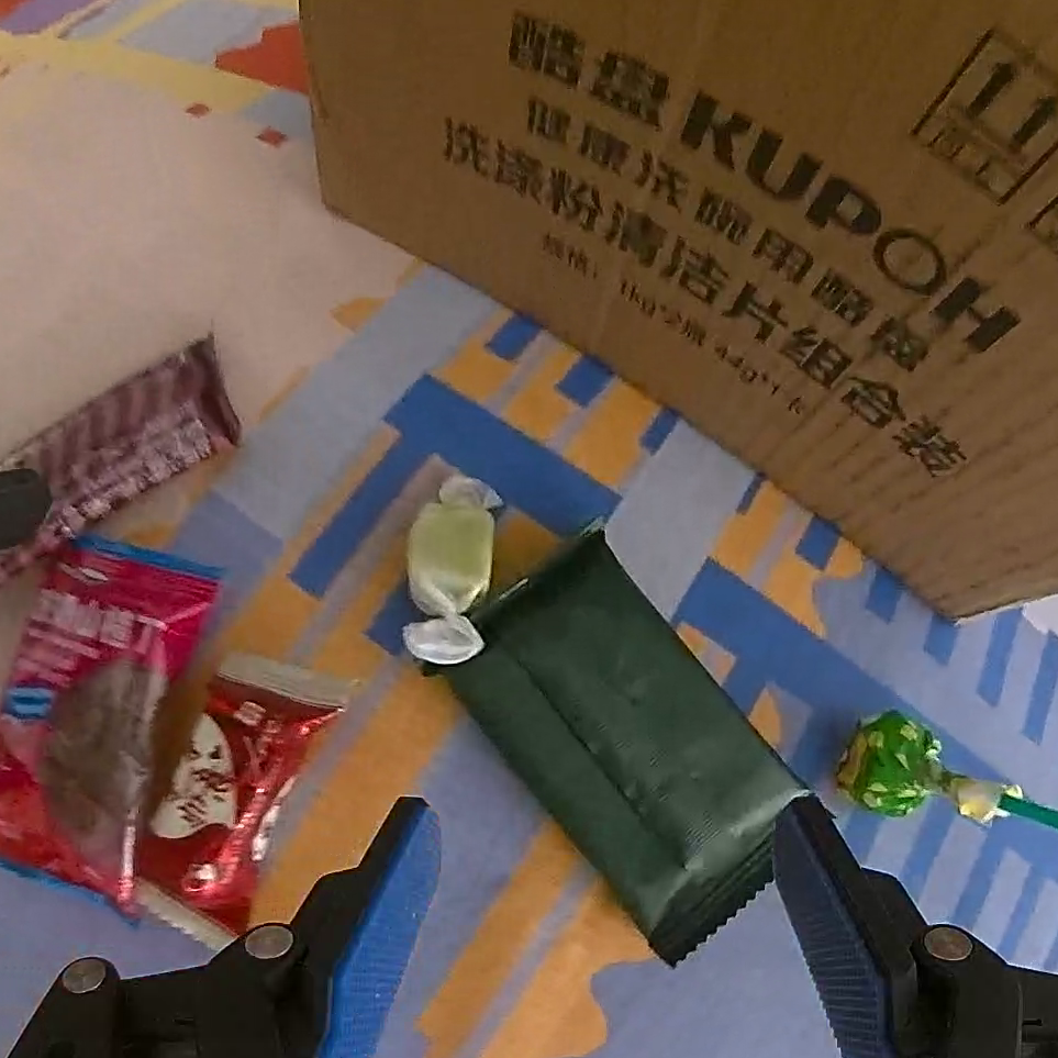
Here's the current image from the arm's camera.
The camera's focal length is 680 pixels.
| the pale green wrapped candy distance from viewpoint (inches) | 5 |
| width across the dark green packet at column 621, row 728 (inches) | 2 |
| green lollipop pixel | column 901, row 767 |
